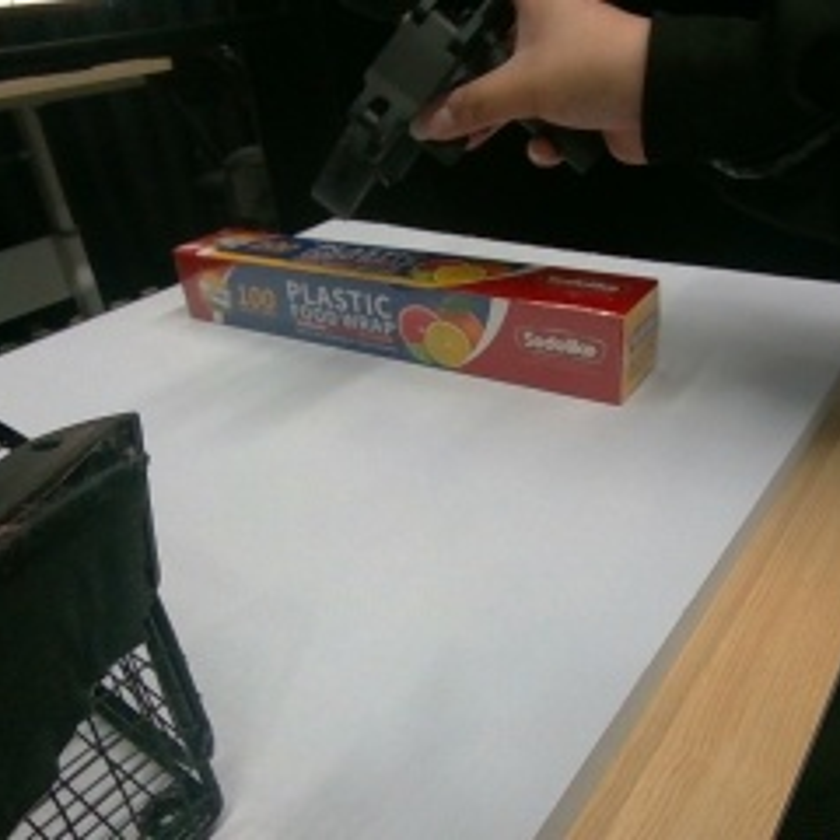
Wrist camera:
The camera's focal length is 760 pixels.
### Do you know how wide the box seen at (418, 316) is? Not visible? Then just say "N/A".
A gripper closing on the box seen at (418, 316) needs an opening of about 2.5 inches.

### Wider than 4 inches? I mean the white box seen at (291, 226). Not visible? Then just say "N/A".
N/A

